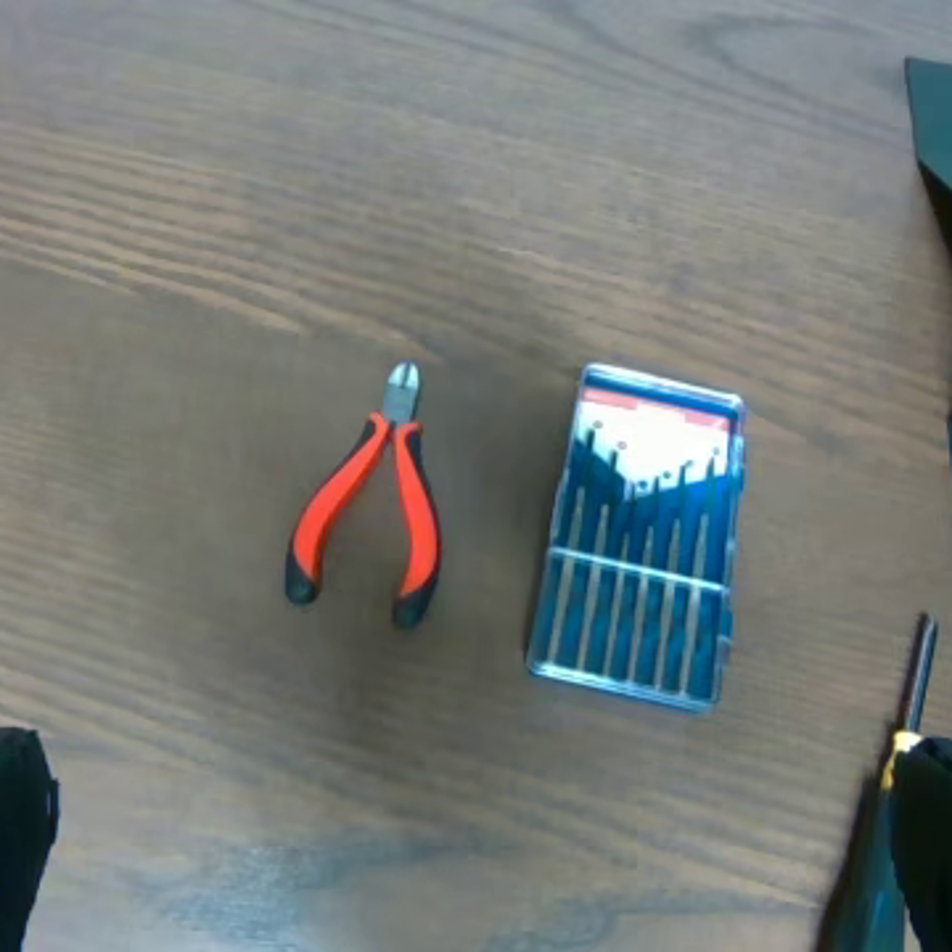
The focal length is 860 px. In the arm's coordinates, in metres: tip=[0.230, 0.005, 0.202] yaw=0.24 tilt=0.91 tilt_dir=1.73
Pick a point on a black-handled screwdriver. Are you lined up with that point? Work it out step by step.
Black-handled screwdriver: pixel (866, 911)
Spot straight below the gripper: (402, 857)
Offset right in the picture: about 0.156 m
Offset up in the picture: about -0.016 m
Picture right, in the arm's axes = (cos(yaw), sin(yaw)) = (cos(0.24), sin(0.24)) = (0.971, 0.238)
Picture up, in the arm's axes = (-sin(yaw), cos(yaw)) = (-0.238, 0.971)
Move = offset right * picture right + offset up * picture up = 0.156 * (0.971, 0.238) + (-0.016) * (-0.238, 0.971) = (0.155, 0.022) m
Goal = tip + move = (0.230, 0.005) + (0.155, 0.022) = (0.385, 0.027) m
Length of the move = sqrt(0.155^2 + 0.022^2) = 0.157 m
Lined up (within 0.02 m)? 0.157 >= 0.02, so no
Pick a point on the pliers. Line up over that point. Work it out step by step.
Pliers: pixel (390, 424)
Spot straight below the gripper: (402, 857)
Offset right in the picture: about -0.012 m
Offset up in the picture: about 0.160 m
Picture right, in the arm's axes = (cos(yaw), sin(yaw)) = (cos(0.24), sin(0.24)) = (0.971, 0.238)
Picture up, in the arm's axes = (-sin(yaw), cos(yaw)) = (-0.238, 0.971)
Move = offset right * picture right + offset up * picture up = -0.012 * (0.971, 0.238) + 0.160 * (-0.238, 0.971) = (-0.050, 0.153) m
Goal = tip + move = (0.230, 0.005) + (-0.050, 0.153) = (0.180, 0.158) m
Length of the move = sqrt((-0.050)^2 + 0.153^2) = 0.161 m
Lined up already (within 0.02 m)? 0.161 >= 0.02, so no
